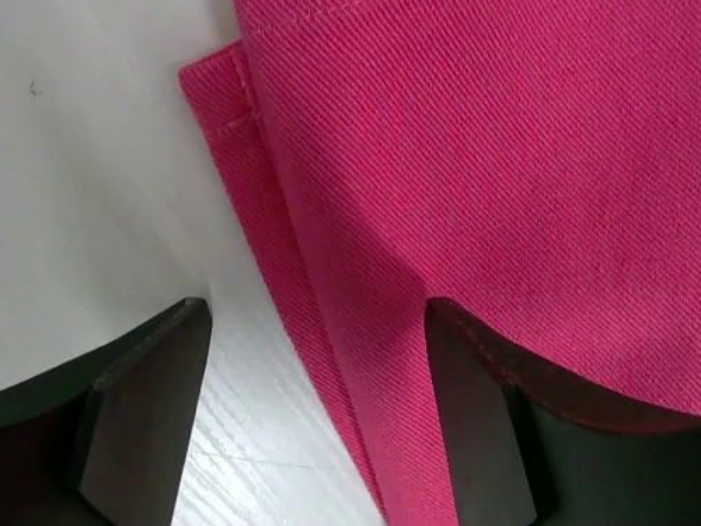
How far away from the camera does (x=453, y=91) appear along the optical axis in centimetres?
13.4

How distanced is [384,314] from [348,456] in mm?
55

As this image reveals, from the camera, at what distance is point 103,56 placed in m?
0.123

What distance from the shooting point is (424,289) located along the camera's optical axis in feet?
0.487

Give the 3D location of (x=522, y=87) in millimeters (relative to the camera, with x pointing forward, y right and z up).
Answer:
(137, 43, 44)

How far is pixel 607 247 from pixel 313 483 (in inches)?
4.49

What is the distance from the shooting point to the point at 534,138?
143 millimetres

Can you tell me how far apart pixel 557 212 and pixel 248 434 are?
109mm

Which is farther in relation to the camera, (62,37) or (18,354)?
(18,354)

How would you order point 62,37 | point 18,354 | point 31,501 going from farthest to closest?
1. point 18,354
2. point 62,37
3. point 31,501

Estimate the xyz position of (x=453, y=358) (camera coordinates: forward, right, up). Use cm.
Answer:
(11.9, 2.2, -2.0)

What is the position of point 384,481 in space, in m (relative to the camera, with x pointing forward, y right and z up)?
(0.175, 0.011, -0.069)

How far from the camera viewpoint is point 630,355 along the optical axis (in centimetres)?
17.0

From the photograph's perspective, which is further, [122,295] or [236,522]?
[236,522]

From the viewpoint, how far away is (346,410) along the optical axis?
165mm

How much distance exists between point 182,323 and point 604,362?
12.5 centimetres

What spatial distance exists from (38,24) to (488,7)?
10.3 cm

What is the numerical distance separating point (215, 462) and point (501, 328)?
93mm

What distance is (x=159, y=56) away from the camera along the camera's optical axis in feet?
0.411

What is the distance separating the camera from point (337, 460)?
0.572 feet

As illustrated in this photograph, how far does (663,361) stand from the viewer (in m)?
0.172

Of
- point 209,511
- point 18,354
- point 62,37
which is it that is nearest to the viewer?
point 62,37

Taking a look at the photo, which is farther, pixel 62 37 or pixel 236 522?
pixel 236 522
